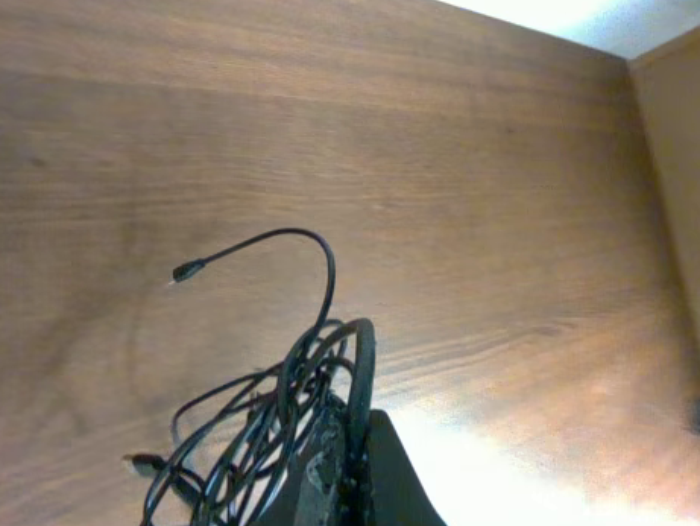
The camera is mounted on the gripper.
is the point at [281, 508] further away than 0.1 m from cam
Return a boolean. false
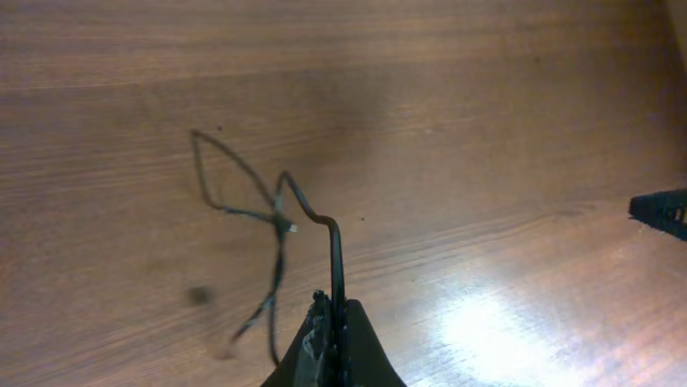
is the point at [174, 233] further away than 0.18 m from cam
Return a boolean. true
